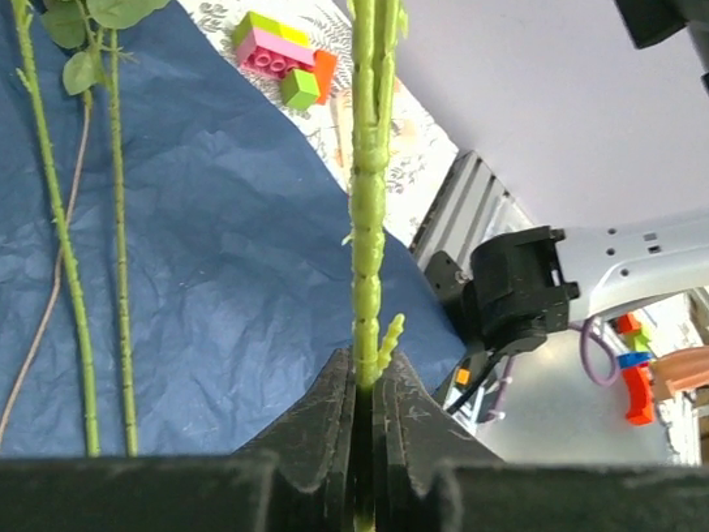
The arm's lateral step to align the jaws with the toy at pixel (299, 82) is 7.3 cm left.
